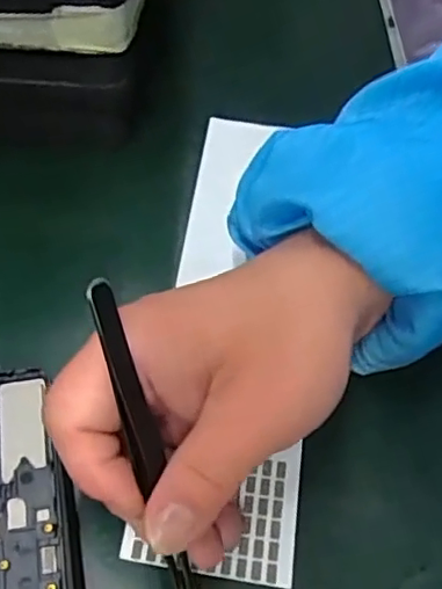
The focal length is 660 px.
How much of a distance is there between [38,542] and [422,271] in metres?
0.15

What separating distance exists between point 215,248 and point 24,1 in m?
0.26

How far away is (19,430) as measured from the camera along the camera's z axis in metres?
0.23

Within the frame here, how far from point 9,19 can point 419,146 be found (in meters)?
0.20

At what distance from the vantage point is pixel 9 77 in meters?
0.34

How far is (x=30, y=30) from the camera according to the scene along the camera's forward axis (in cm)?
31.5

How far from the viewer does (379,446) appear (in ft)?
0.92

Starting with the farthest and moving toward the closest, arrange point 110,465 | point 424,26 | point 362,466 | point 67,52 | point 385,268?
point 424,26, point 67,52, point 362,466, point 385,268, point 110,465

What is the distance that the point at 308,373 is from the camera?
213 mm

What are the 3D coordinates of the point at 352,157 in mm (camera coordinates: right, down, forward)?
(44, -46, 235)

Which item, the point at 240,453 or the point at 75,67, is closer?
the point at 240,453

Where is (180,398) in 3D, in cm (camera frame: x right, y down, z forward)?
(-1.3, 3.3, 20.7)

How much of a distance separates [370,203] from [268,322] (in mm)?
53

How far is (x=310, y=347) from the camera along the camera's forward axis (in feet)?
0.70

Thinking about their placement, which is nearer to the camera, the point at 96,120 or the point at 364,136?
the point at 364,136

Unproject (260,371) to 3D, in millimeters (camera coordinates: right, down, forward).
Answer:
(12, 24, 206)

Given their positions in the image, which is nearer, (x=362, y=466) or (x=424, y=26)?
(x=362, y=466)

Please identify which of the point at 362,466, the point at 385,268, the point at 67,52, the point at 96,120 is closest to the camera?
the point at 385,268

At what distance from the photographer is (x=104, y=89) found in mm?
339

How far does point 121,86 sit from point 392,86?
133 millimetres

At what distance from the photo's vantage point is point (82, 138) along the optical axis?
0.36 metres

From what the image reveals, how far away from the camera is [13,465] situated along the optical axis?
0.22m

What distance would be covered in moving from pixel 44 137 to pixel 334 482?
237 millimetres
